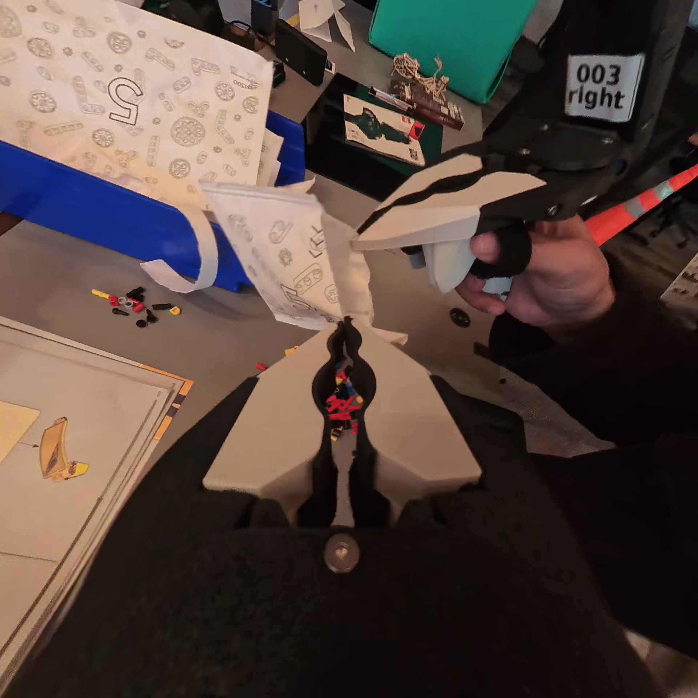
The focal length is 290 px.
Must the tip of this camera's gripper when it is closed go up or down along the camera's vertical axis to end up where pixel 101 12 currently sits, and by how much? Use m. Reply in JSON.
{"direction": "up", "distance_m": 0.298}

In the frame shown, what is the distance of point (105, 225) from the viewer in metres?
0.280

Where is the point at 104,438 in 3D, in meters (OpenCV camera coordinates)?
(-0.199, 0.073, 0.238)

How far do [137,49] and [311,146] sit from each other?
29.4cm

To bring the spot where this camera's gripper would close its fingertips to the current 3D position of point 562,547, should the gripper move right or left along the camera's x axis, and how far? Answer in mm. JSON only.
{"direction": "right", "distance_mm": 39}

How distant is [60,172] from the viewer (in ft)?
0.760

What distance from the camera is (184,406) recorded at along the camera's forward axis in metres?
0.267

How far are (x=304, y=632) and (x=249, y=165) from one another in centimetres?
36.0

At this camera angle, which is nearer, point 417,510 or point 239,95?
point 417,510

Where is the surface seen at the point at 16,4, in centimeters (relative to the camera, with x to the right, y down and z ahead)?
(-28.9, -29.9, 25.5)

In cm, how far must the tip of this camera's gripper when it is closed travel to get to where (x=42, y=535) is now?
25.8

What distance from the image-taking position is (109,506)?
0.720 feet

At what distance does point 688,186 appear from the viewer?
113.95 inches

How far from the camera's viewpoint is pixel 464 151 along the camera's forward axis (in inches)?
7.54

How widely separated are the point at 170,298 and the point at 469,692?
0.357 meters

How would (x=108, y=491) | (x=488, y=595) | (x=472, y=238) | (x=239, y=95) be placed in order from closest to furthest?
1. (x=488, y=595)
2. (x=472, y=238)
3. (x=108, y=491)
4. (x=239, y=95)

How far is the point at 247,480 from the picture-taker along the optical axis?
0.065m

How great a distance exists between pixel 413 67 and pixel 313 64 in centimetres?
35.1

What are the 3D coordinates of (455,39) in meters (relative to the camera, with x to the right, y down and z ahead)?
(0.291, -0.848, 0.801)

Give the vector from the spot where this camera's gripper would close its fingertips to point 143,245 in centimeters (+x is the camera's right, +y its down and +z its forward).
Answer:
(-20.8, -9.0, 14.3)

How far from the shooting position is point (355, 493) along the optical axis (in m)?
0.275

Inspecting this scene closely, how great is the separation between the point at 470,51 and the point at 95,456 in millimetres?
1209

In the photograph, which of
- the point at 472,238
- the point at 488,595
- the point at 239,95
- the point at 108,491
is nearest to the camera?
the point at 488,595

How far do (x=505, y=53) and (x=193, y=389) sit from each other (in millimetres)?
1159

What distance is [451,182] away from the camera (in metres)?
0.172

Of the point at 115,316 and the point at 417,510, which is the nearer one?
the point at 417,510

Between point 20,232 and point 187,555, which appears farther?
point 20,232
